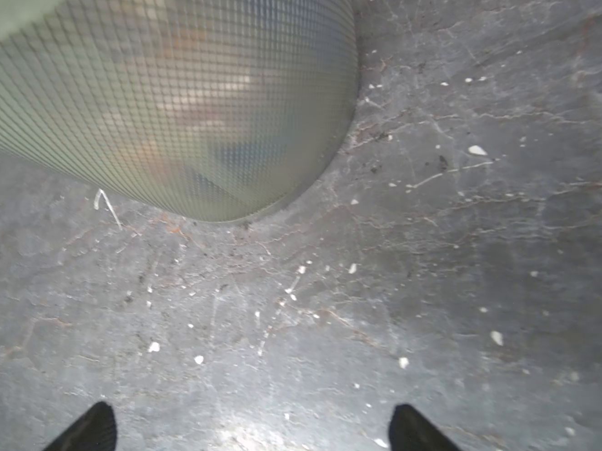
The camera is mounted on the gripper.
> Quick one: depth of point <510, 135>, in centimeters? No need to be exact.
approximately 21 centimeters
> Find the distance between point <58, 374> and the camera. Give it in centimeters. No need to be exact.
approximately 29 centimeters
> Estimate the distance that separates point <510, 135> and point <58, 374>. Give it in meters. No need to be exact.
approximately 0.45 meters
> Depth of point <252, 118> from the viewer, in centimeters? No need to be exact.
approximately 15 centimeters
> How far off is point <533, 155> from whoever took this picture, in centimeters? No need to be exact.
approximately 20 centimeters
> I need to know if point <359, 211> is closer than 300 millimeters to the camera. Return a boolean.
true
